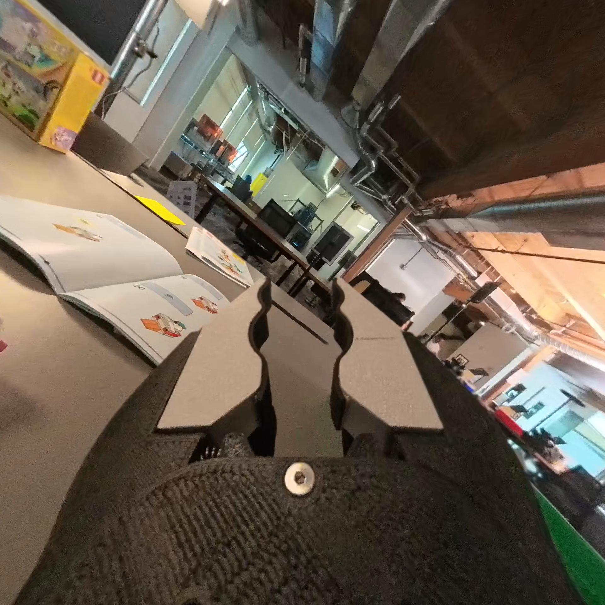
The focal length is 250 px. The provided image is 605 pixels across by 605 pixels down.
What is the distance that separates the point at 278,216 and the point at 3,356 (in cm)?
334.6

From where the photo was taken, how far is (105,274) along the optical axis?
232 millimetres

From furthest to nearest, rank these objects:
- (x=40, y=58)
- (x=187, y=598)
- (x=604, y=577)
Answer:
(x=40, y=58), (x=604, y=577), (x=187, y=598)

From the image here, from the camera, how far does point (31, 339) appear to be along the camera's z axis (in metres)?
0.148

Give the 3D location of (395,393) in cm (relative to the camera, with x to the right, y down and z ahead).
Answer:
(2.6, 2.6, 7.1)

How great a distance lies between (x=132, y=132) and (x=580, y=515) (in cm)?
645.7

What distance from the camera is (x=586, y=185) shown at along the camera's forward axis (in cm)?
272.2

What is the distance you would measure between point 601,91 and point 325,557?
3818 mm

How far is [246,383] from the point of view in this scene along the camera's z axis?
7.5 centimetres

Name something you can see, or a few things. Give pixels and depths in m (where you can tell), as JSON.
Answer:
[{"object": "yellow lego box", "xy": [49, 88], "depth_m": 0.349}, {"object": "table", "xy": [65, 376], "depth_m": 0.145}, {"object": "yellow sheet", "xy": [158, 209]}, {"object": "open instruction booklet", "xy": [98, 262], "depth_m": 0.232}]

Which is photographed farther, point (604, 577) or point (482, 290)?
point (482, 290)

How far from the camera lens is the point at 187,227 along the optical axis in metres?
0.553

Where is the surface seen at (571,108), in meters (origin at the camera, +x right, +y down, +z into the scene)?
(2.586, -1.867, 2.444)

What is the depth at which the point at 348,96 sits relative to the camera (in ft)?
13.712

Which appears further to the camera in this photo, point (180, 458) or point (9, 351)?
point (9, 351)

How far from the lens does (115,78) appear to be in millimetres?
630

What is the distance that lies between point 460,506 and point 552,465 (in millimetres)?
4858

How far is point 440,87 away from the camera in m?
3.196
